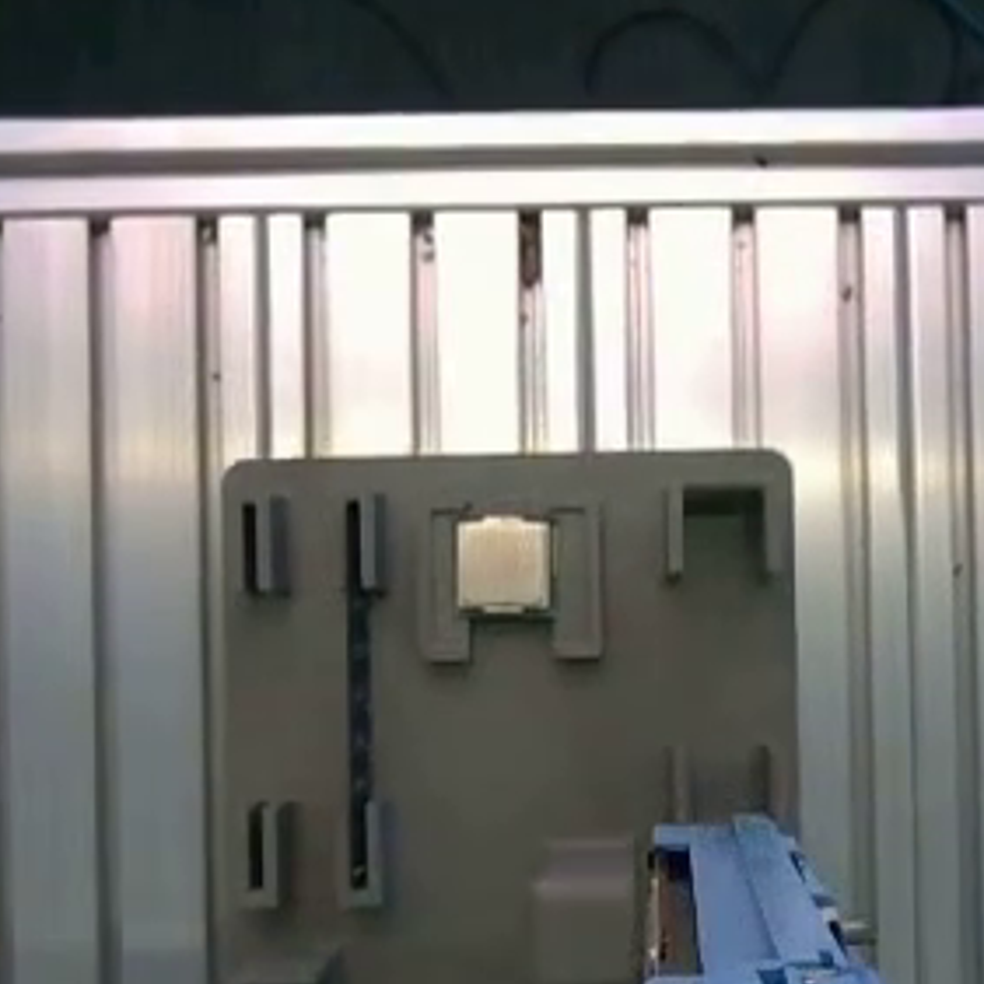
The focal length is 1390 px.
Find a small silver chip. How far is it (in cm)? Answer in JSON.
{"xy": [499, 548], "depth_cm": 49.5}
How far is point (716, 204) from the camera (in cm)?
52.2
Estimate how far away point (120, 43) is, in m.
1.356
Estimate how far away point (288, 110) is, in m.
1.356
